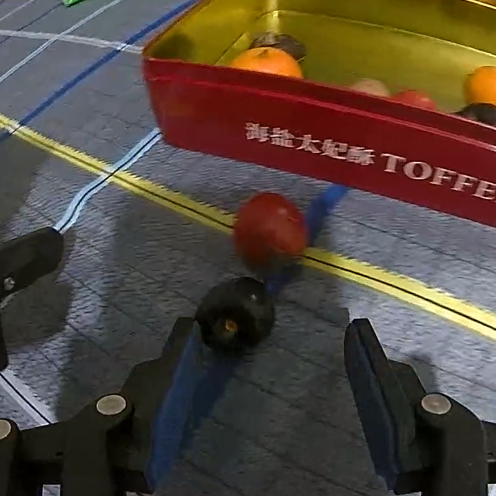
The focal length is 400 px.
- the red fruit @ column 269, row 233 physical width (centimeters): 3
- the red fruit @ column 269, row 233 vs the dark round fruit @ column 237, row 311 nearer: dark round fruit
